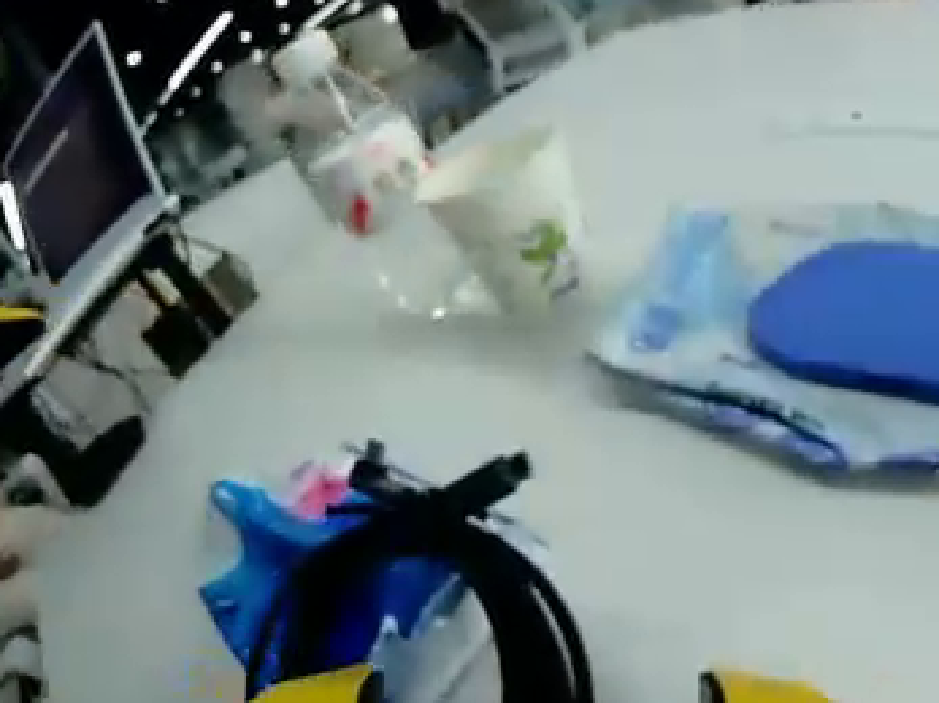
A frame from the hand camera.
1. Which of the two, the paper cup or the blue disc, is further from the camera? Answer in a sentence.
The paper cup is further.
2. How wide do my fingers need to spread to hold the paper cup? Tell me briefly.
Somewhere near 2.2 inches.
